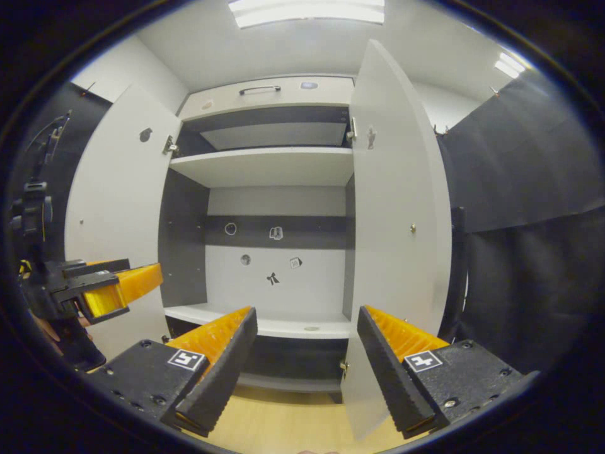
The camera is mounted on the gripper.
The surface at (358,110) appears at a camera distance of 12.9in.
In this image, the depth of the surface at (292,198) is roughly 27.4in.
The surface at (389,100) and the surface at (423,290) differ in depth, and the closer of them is the surface at (423,290).
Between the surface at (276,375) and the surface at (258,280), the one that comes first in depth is the surface at (276,375).
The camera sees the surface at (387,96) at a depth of 7.0in.
